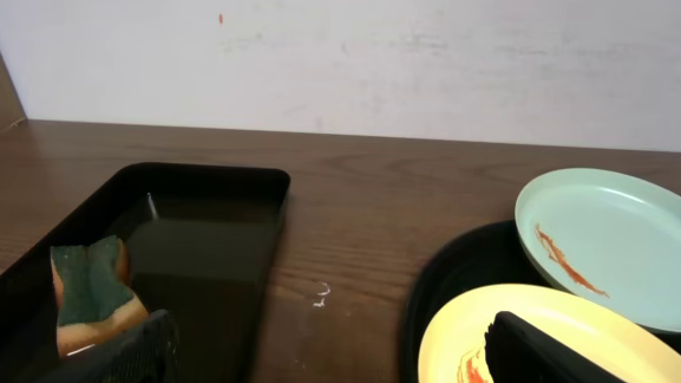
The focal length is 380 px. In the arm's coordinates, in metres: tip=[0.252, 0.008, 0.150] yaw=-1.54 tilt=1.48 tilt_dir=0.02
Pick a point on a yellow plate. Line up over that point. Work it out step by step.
Yellow plate: at (460, 344)
Going straight down, the gripper lands: below the picture
Error right in the picture ~ 0.098 m
Error up in the picture ~ 0.115 m
Picture right, in the arm's axes = (cos(yaw), sin(yaw)) = (cos(-1.54), sin(-1.54)) = (0.031, -1.000)
Picture up, in the arm's axes = (-sin(yaw), cos(yaw)) = (1.000, 0.031)
Move = error right * picture right + error up * picture up = 0.098 * (0.031, -1.000) + 0.115 * (1.000, 0.031) = (0.118, -0.094) m
Target = tip + move = (0.252, 0.008) + (0.118, -0.094) = (0.370, -0.086) m
Distance to move = sqrt(0.118**2 + (-0.094)**2) = 0.151 m
Lined up before moving (within 0.02 m)? 0.151 >= 0.02, so no
